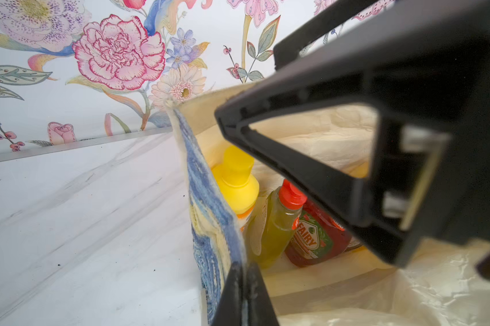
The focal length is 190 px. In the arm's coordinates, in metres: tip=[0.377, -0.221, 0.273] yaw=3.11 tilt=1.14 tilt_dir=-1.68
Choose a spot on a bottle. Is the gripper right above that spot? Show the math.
Bottle: pixel (272, 227)
Spot straight below the gripper: (217, 310)
Gap right in the image: about 0.051 m
Gap up in the image: about 0.070 m
Image right, in the arm's axes = (cos(yaw), sin(yaw)) = (cos(3.11), sin(3.11)) = (-1.000, 0.032)
Image up, in the arm's axes = (-sin(yaw), cos(yaw)) = (-0.032, -1.000)
Move = gap right * image right + gap up * image up = 0.051 * (-1.000, 0.032) + 0.070 * (-0.032, -1.000) = (-0.053, -0.068) m
Target = tip + move = (0.377, -0.221) + (-0.053, -0.068) = (0.324, -0.289) m
Length of the move = sqrt((-0.053)^2 + (-0.068)^2) = 0.086 m
Lined up (within 0.02 m)? 0.086 >= 0.02, so no
